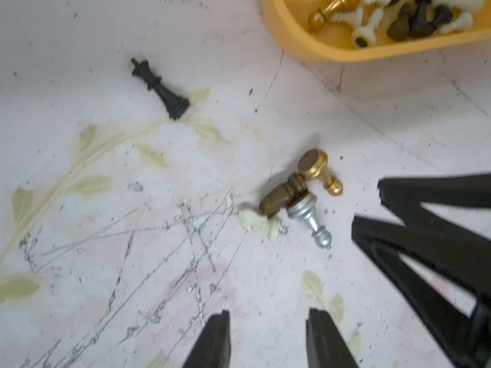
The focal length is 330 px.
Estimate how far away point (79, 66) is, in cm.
22.1
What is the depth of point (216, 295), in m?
0.245
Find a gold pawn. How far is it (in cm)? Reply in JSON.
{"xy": [312, 163], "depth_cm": 23.8}
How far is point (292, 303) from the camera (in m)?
0.258
